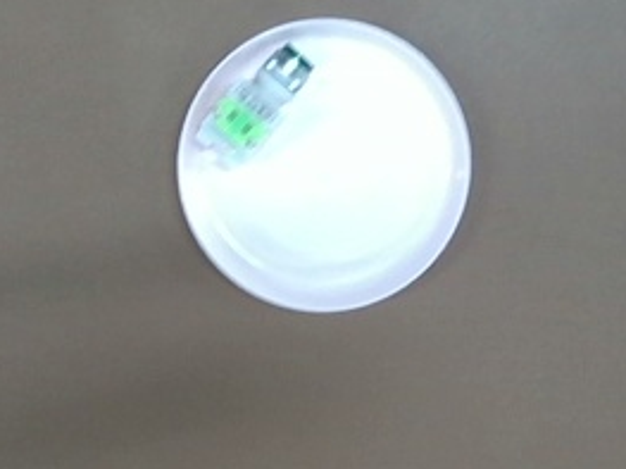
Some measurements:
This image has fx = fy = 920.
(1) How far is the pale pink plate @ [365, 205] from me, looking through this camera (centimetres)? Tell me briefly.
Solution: Approximately 60.2 cm.
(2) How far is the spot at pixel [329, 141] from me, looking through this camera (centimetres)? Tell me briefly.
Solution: Approximately 59.8 cm.
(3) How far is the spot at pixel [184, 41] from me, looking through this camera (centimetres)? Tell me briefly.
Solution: Approximately 59.4 cm.
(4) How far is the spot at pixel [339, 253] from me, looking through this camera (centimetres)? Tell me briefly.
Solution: Approximately 60.7 cm.
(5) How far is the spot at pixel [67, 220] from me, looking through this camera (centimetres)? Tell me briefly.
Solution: Approximately 60.8 cm.
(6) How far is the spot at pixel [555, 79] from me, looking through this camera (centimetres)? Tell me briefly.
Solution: Approximately 59.4 cm.
